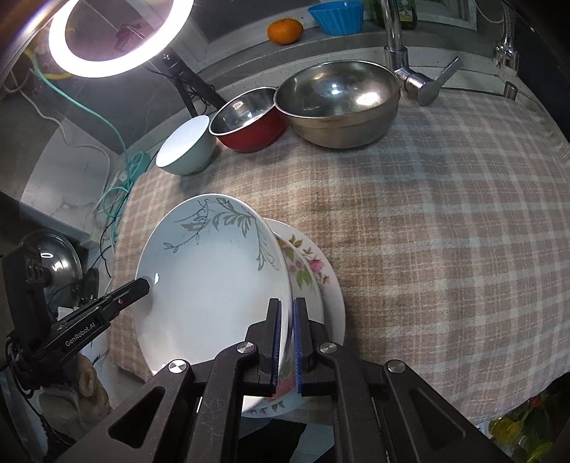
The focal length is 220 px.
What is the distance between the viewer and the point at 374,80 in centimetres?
19.5

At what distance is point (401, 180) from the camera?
0.669 feet

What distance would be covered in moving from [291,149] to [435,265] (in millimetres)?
217

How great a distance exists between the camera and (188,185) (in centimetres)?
32.4

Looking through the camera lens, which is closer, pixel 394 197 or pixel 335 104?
pixel 394 197

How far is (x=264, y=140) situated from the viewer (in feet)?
0.860

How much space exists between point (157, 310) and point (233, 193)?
0.171 meters

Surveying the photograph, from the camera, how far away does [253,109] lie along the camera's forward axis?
28.9cm

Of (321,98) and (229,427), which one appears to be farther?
(321,98)

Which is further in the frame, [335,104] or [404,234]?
[335,104]

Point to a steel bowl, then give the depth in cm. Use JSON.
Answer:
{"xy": [338, 103], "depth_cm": 23.2}

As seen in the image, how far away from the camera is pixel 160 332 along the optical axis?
0.175 metres

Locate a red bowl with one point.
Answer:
(249, 121)

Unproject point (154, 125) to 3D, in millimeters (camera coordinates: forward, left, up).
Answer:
(465, 370, 341)

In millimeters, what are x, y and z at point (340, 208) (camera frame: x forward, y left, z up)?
(220, -56, 40)

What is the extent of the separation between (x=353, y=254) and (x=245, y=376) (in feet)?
0.530

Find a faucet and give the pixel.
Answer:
(395, 46)

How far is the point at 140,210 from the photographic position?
369 millimetres

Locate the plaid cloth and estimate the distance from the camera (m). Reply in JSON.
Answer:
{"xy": [445, 231], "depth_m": 0.174}

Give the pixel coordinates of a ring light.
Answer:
[117, 39]

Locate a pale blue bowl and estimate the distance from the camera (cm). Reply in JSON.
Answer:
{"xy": [185, 149], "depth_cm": 26.5}

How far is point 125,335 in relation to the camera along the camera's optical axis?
0.966ft

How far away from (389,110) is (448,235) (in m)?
0.134
